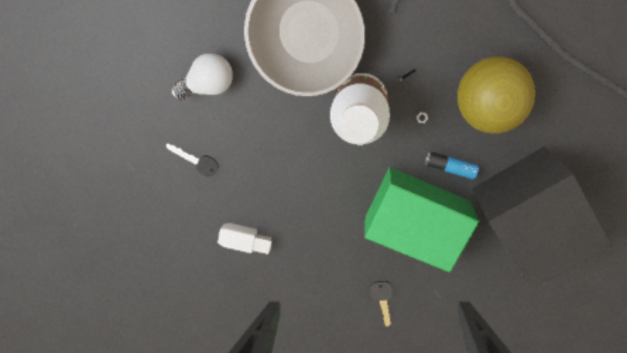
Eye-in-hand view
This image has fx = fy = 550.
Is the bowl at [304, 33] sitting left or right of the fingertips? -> left
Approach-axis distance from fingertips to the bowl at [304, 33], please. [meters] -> about 0.359 m
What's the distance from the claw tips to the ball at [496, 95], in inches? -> about 12.4 in
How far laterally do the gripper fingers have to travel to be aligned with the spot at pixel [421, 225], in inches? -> right by 2.0 in
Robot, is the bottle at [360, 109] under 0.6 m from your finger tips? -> yes
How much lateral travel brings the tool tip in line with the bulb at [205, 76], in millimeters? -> left by 143 mm
